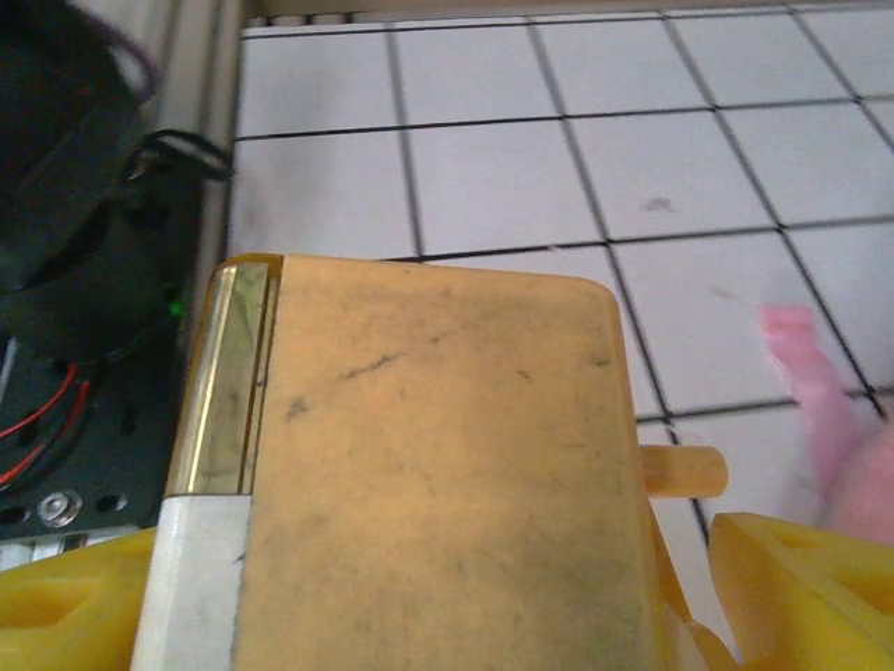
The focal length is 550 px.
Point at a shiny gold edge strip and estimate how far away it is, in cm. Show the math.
Location: (231, 379)
Edge pixels: (207, 494), (247, 256)
Size in the image = √((247 − 207)² + (494 − 256)²) = 241 px
Real size ≈ 3.3 cm
Depth = focal length × real size / size in the image = 550 × 3.3 / 241 = 7.5 cm
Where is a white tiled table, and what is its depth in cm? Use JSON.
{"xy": [489, 183], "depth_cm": 31.2}
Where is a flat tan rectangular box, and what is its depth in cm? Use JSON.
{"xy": [435, 463], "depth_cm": 7.1}
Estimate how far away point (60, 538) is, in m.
0.210
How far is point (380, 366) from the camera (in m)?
0.075
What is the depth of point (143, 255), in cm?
24.4
